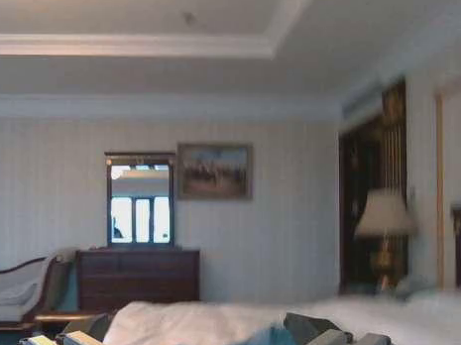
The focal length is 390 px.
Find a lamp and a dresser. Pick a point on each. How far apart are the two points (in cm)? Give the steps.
Lamp: at (386, 219), depth ≈ 282.3 cm
Dresser: at (114, 277), depth ≈ 367.5 cm
Offset across the image ≈ 216.7 cm
Depth offset = 367.5 - 282.3 = 85.2 cm
Total distance = sqrt(offset across the image^2 + depth offset^2) = sqrt(216.7^2 + 85.2^2) = 232.8 cm
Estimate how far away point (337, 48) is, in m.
3.14
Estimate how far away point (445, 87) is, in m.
2.63
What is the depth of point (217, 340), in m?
1.43
